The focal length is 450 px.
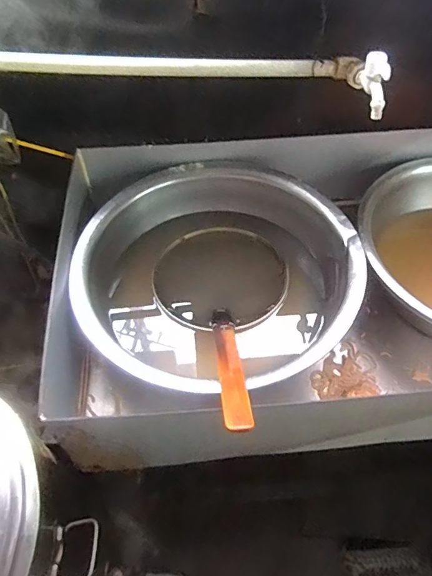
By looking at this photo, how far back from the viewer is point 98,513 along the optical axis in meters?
1.28

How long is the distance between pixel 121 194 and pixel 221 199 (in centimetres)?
23.4

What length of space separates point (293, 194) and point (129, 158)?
363 millimetres

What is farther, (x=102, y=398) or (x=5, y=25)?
(x=102, y=398)

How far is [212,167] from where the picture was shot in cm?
103.2

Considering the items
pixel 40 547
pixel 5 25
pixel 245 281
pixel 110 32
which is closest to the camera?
pixel 5 25

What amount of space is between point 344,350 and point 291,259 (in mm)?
232

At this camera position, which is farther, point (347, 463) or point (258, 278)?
point (347, 463)

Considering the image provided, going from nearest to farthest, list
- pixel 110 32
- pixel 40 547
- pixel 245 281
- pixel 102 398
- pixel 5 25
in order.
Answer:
1. pixel 5 25
2. pixel 40 547
3. pixel 110 32
4. pixel 102 398
5. pixel 245 281

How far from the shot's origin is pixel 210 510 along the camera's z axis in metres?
1.36

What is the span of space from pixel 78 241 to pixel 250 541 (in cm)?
102.5

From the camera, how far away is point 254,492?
1380mm

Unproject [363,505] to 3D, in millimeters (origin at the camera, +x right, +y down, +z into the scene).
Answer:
(440, 649, 1356)

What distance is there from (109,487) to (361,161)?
1099mm

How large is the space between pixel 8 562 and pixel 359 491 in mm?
1079

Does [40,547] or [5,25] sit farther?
[40,547]

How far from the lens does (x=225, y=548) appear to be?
133.9 cm

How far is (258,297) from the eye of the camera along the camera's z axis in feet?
3.26

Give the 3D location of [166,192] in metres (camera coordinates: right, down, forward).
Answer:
(-0.110, -0.214, 1.020)

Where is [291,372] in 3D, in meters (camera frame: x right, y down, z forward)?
(0.121, 0.134, 0.724)

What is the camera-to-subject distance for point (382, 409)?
27.54 inches

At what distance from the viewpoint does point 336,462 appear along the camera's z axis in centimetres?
138.7

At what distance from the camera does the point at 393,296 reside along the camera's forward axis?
35.37 inches
